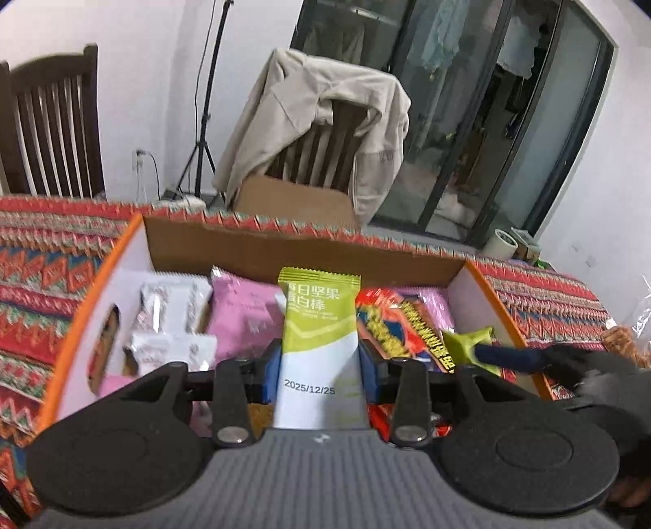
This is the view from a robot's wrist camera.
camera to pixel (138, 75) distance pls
842 mm
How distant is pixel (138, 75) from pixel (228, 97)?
531 mm
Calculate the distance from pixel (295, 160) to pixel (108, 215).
757 mm
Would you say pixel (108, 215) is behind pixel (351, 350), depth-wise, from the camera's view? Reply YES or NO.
YES
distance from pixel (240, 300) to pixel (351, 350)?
126 mm
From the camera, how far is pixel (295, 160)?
976 mm
